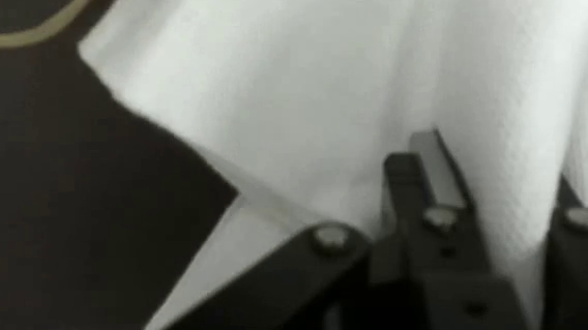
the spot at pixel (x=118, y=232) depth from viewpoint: 0.208 metres
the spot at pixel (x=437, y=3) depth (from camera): 0.151 metres
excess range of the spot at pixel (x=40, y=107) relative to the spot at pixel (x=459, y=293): 0.093 metres
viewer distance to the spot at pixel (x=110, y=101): 0.195 metres
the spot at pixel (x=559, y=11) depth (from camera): 0.132 metres
